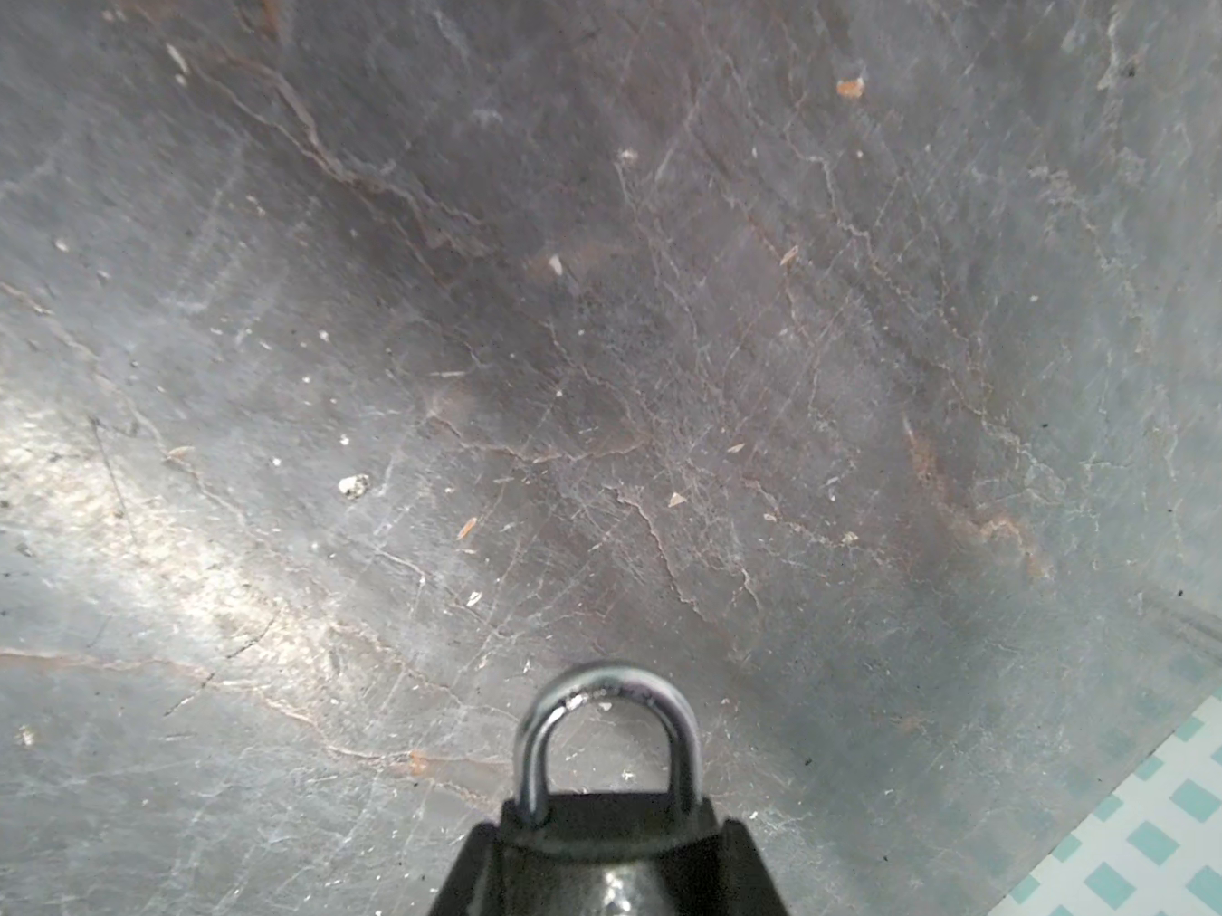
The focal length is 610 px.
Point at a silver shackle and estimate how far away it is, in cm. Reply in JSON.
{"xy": [656, 697], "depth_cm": 8.4}
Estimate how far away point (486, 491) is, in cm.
16.0
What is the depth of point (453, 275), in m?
0.134
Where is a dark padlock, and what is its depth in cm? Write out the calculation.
Pixel: (608, 859)
Endpoints: (497, 841), (717, 841)
Apparent span = 717 - 497 = 220 px
Physical span ≈ 3.1 cm
Depth = focal length · physical span / apparent span = 610 · 3.1 / 220 = 8.6 cm
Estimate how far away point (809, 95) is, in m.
0.153
